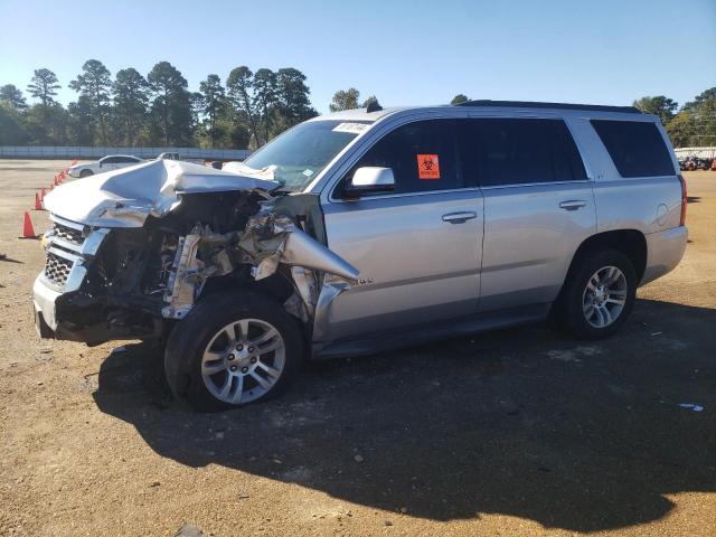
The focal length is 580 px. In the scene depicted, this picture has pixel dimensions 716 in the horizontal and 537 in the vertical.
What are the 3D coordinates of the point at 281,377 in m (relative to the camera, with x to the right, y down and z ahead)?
(-0.52, 0.74, 3.90)

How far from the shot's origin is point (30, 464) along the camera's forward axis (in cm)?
315

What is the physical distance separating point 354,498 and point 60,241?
103 inches

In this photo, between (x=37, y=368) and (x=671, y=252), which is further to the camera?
(x=671, y=252)

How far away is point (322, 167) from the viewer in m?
4.12

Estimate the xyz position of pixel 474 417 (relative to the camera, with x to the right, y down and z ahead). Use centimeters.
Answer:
(76, 97, 376)

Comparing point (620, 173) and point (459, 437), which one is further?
point (620, 173)

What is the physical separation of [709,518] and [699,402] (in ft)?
4.91

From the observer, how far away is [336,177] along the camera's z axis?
397 cm

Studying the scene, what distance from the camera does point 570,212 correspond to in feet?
16.0

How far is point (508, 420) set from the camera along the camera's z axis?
374cm

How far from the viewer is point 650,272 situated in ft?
18.1

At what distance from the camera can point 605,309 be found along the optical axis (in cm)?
538

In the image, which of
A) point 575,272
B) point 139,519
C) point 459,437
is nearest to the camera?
point 139,519

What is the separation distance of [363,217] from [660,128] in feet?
11.5

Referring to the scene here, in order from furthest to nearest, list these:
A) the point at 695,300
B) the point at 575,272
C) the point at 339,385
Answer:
the point at 695,300 > the point at 575,272 > the point at 339,385

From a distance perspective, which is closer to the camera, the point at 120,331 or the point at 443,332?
the point at 120,331

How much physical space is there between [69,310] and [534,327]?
418 cm

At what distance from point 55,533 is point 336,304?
2071 mm

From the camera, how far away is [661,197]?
5.40 meters

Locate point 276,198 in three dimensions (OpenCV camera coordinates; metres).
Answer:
(-0.55, -0.47, 3.89)

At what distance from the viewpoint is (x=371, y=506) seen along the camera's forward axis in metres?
2.83

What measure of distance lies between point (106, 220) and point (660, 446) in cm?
358
